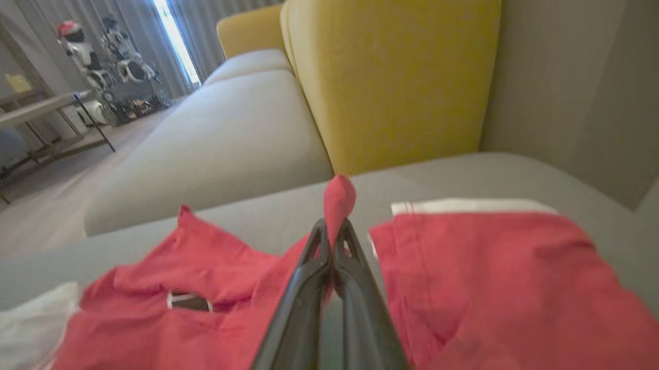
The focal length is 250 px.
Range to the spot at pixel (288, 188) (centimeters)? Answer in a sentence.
The estimated depth of the spot at pixel (288, 188) from the camera is 54.5 cm.
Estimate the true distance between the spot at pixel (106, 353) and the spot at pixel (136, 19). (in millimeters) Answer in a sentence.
The real-world distance between the spot at pixel (106, 353) and the spot at pixel (136, 19) is approximately 3820 mm.
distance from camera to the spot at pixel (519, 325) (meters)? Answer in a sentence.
The camera sees the spot at pixel (519, 325) at a depth of 0.140 m.
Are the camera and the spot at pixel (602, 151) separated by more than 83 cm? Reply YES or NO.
NO.
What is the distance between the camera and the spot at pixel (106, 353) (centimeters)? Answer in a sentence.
Relative to the camera, the spot at pixel (106, 353) sits at a depth of 14.5 cm.
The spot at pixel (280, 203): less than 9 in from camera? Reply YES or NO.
NO.
